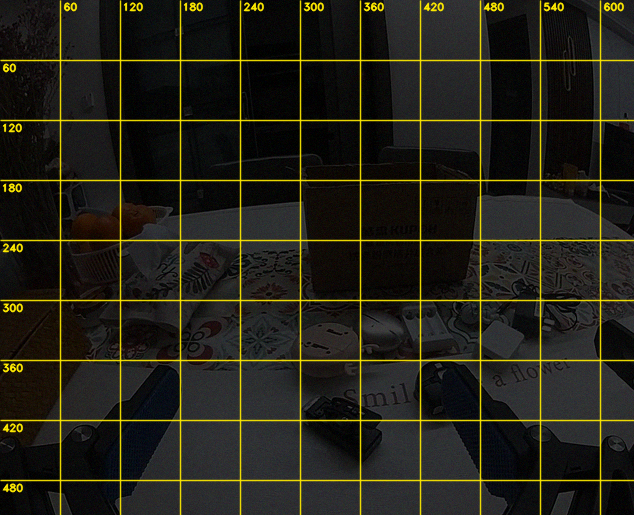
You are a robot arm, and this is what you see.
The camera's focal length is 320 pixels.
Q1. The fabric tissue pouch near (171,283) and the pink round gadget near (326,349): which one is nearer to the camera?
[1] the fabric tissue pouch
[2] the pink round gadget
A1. [2]

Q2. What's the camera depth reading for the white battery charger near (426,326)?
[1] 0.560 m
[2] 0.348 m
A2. [2]

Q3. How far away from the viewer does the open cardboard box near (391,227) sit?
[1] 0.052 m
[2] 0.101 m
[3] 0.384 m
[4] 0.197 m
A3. [3]

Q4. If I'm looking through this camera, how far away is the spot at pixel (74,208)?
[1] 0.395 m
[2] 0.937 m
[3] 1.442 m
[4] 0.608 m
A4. [3]

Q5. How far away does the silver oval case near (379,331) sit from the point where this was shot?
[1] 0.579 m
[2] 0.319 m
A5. [2]

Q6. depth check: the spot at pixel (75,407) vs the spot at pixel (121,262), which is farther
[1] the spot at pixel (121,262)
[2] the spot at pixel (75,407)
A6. [1]

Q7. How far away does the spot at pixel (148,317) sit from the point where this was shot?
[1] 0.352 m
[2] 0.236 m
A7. [1]

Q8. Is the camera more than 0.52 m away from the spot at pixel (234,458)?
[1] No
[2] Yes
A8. [1]

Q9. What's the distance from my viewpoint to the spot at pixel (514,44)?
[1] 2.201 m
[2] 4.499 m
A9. [1]

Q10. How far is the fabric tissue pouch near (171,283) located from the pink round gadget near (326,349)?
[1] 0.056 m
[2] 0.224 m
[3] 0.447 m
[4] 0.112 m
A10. [2]

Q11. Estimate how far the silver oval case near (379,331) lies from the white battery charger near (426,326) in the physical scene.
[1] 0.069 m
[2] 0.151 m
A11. [1]

